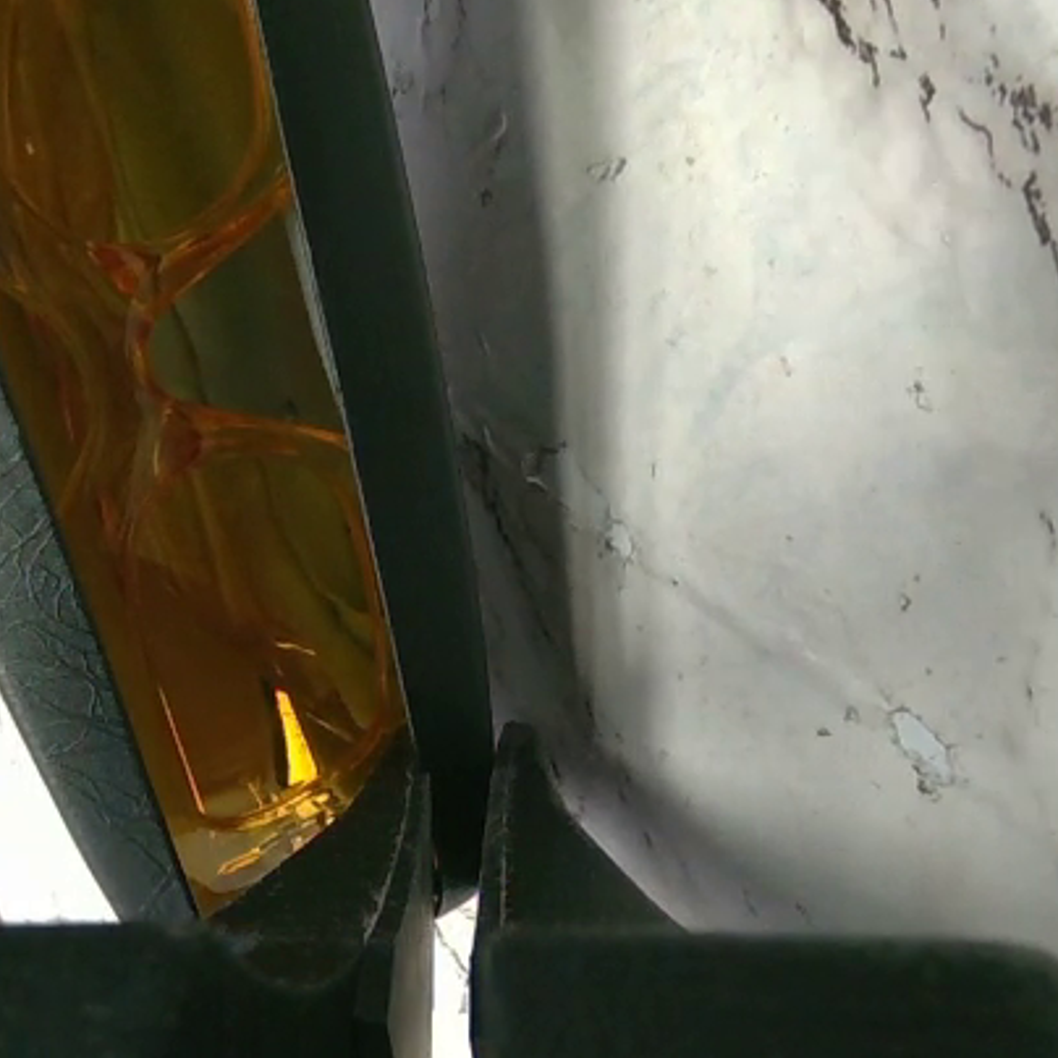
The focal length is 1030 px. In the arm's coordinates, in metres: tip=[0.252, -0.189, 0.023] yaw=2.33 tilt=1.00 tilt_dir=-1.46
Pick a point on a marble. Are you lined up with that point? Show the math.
Marble: pixel (891, 318)
Going straight down, the gripper lands at: (473, 750)
Offset right in the image ~ 0.054 m
Offset up in the image ~ 0.062 m
Image right, in the arm's axes = (cos(yaw), sin(yaw)) = (cos(2.33), sin(2.33)) = (-0.688, 0.725)
Image up, in the arm's axes = (-sin(yaw), cos(yaw)) = (-0.725, -0.688)
Move = offset right * image right + offset up * image up = 0.054 * (-0.688, 0.725) + 0.062 * (-0.725, -0.688) = (-0.082, -0.004) m
Goal = tip + move = (0.252, -0.189) + (-0.082, -0.004) = (0.170, -0.193) m
Length of the move = sqrt((-0.082)**2 + (-0.004)**2) = 0.082 m
Lined up (within 0.02 m)? 0.082 >= 0.02, so no
